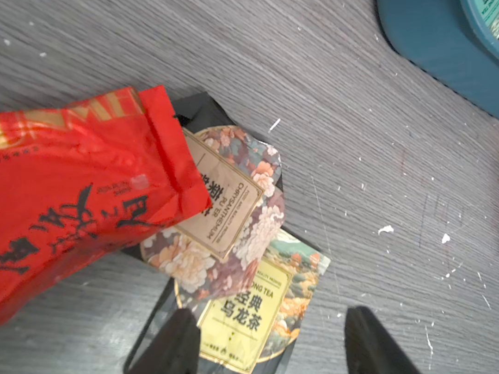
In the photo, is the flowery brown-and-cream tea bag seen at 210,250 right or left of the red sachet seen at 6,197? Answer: Right
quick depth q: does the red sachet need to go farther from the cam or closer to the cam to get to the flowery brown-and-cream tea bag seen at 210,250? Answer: Farther
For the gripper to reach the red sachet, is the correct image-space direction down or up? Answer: Up
